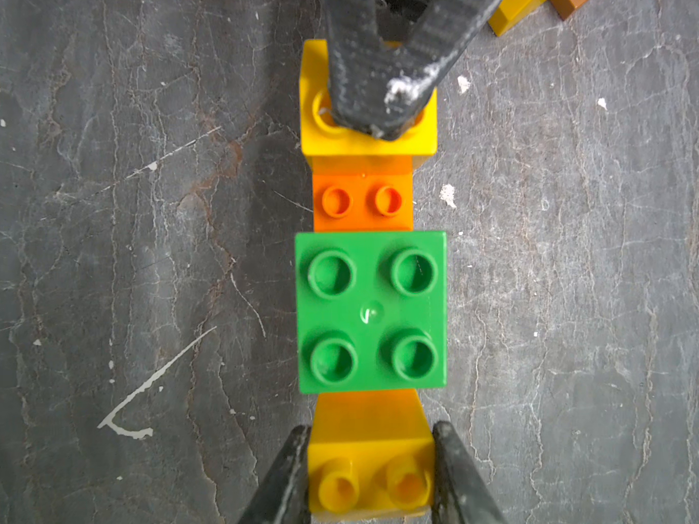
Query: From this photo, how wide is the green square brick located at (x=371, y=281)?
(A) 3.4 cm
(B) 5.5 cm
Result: A
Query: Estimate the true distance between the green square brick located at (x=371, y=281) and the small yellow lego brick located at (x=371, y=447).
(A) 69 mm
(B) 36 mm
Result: B
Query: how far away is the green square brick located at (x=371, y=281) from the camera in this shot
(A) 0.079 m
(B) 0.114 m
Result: A
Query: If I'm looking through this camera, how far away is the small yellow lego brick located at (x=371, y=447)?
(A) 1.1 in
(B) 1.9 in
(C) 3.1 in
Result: C
